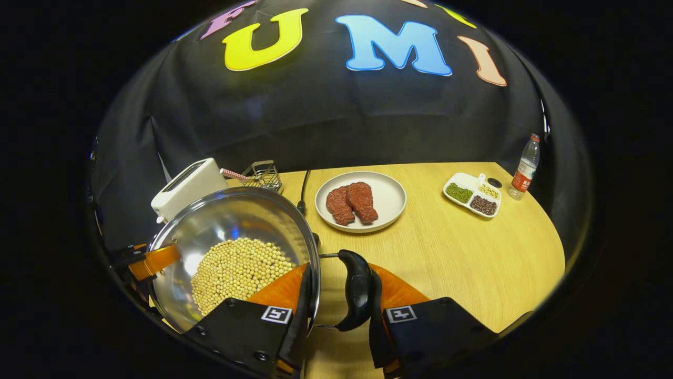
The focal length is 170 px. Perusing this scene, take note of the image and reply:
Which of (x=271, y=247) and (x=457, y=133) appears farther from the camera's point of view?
(x=457, y=133)

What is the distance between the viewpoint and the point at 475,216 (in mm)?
293

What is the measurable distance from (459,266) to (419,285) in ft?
0.281

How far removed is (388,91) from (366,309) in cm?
56.3

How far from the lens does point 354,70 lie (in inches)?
14.73

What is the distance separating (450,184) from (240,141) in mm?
712

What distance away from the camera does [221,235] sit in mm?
214

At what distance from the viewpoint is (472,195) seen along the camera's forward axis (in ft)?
1.085

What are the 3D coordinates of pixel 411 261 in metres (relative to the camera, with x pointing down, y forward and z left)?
(0.131, 0.249, -0.127)

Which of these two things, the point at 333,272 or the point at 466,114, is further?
the point at 466,114

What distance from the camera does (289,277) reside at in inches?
4.27

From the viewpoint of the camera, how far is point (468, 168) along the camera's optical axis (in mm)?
470

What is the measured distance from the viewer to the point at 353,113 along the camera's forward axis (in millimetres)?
469

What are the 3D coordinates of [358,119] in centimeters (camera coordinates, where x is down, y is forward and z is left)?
(-26.5, 48.2, -6.6)

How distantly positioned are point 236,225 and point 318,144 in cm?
41.7

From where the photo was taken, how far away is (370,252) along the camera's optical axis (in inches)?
11.03

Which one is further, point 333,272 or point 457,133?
point 457,133

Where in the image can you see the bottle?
(526, 167)
